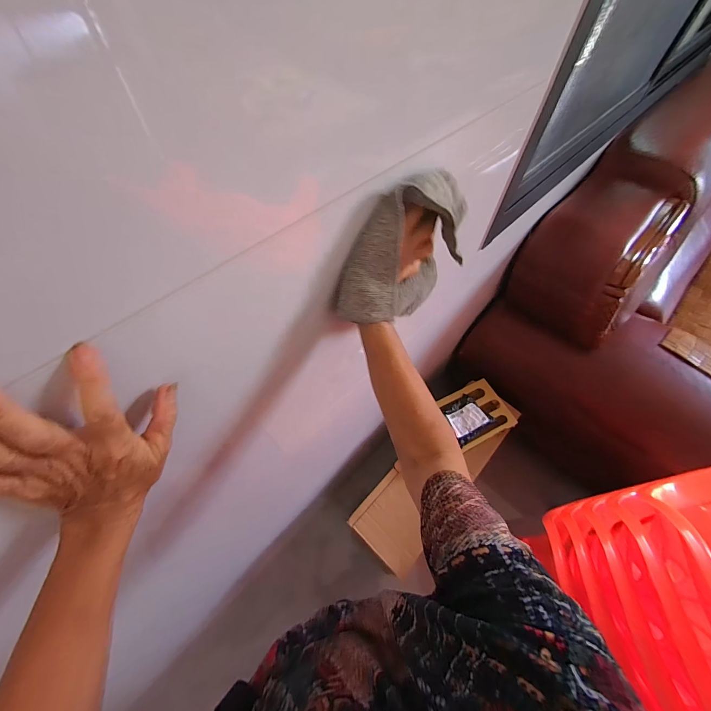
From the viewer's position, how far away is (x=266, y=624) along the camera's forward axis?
3.915ft

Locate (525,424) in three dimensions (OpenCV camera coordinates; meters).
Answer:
(0.689, 0.279, 1.322)

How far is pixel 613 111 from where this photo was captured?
2.494 feet

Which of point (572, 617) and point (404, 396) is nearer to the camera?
point (572, 617)

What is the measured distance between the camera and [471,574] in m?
0.236

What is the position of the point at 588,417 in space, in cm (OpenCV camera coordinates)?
(78.5, 20.8, 109.7)

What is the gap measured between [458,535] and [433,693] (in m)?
0.096

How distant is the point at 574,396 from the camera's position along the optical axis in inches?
44.08

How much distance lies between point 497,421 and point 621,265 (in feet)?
1.643

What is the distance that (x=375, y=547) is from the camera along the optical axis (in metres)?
0.887

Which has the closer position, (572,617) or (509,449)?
(572,617)

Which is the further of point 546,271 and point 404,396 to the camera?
point 546,271

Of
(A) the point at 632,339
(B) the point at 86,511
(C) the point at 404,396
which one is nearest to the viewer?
(B) the point at 86,511

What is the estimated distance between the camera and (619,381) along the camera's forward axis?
990 mm

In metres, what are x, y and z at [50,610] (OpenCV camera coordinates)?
(-0.217, 0.182, 0.237)

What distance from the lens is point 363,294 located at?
339 mm

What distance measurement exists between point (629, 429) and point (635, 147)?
31.75 inches

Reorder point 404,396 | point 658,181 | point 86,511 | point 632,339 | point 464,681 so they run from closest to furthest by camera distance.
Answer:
point 464,681, point 86,511, point 404,396, point 658,181, point 632,339

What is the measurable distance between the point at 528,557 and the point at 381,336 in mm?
231

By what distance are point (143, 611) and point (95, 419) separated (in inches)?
34.04

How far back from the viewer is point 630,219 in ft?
2.761

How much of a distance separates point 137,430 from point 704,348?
1.383m

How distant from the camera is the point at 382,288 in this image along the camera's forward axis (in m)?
0.341
